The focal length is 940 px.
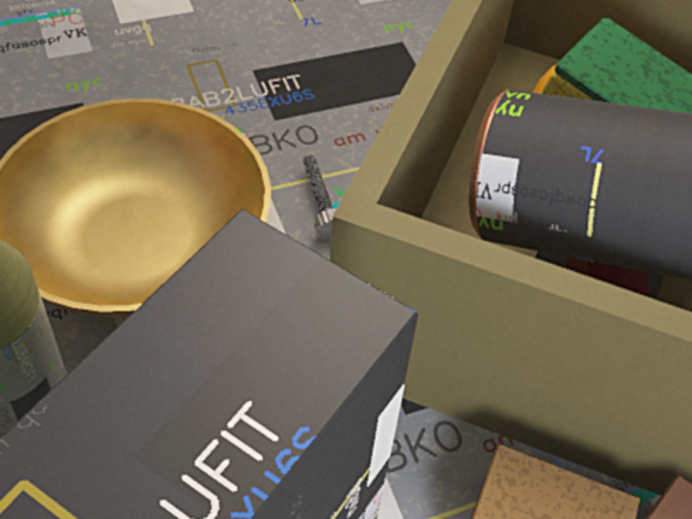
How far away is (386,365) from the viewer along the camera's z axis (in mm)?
238

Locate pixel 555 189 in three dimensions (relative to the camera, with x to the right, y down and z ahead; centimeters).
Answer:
(9.1, -3.1, 40.6)

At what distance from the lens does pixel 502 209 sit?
0.420 metres

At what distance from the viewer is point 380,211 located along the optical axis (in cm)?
39.1

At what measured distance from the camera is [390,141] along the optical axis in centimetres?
41.6

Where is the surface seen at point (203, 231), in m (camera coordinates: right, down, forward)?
(-0.079, -0.016, 0.527)

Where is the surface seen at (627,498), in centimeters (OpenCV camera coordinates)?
(12.2, 10.4, 41.0)

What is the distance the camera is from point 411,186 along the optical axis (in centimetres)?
47.0

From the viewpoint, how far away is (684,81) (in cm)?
48.5

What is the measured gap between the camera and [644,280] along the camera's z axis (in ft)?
1.538

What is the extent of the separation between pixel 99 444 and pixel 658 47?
49.5cm

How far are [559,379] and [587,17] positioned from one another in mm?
291

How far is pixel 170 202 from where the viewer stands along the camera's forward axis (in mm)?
539

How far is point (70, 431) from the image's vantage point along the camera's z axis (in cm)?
21.5
